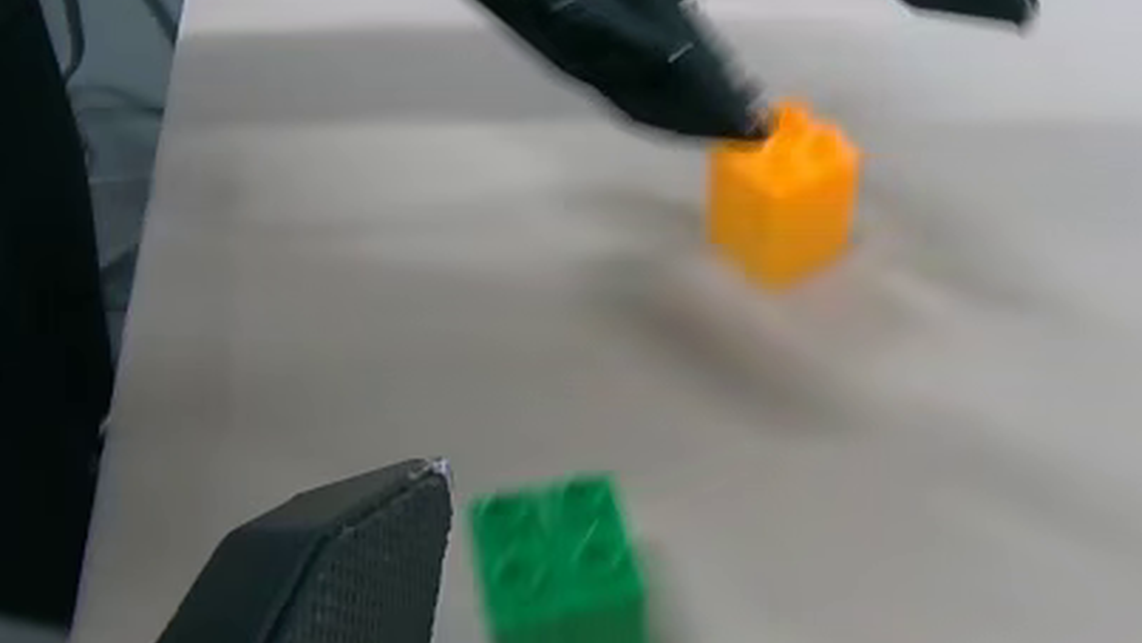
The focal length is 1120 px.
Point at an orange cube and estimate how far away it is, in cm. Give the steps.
Location: (786, 191)
Edges: (783, 103), (783, 287)
Size in pixels = 287 - 103 = 184 px
Real size: about 5.0 cm
Distance = focal length * real size / size in pixels = 1120 * 5.0 / 184 = 30.4 cm
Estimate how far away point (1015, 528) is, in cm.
25.6
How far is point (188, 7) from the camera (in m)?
0.406
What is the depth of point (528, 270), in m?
0.312
